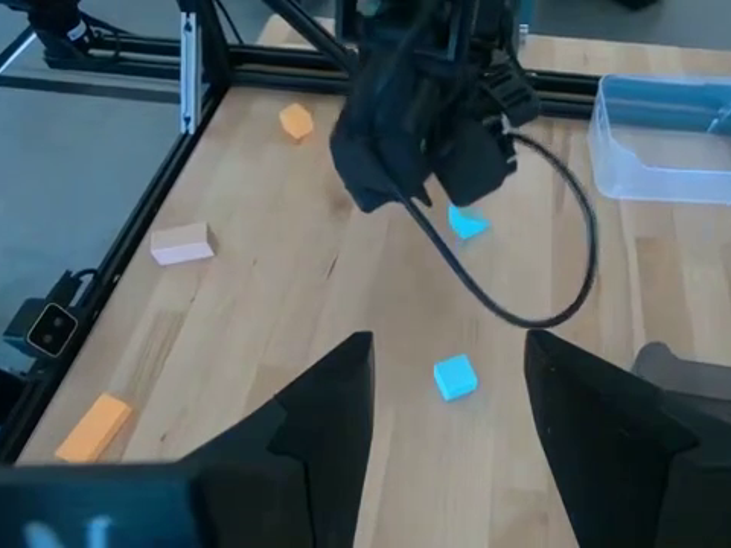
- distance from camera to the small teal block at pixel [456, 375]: 45.3 centimetres
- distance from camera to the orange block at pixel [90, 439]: 44.4 centimetres
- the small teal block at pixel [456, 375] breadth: 3.5 centimetres
